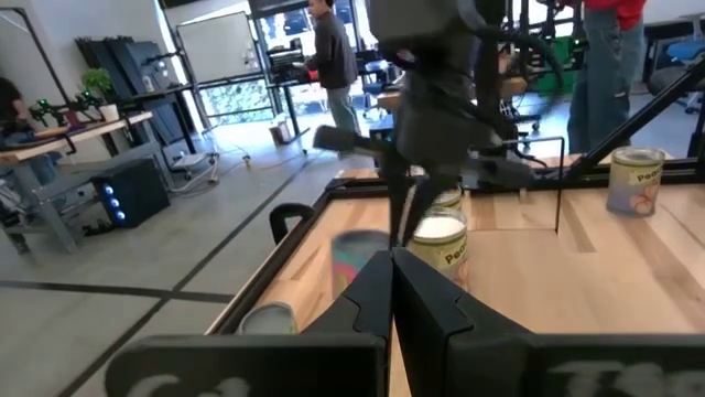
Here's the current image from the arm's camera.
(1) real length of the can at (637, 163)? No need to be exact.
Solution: Looks like 11 cm.
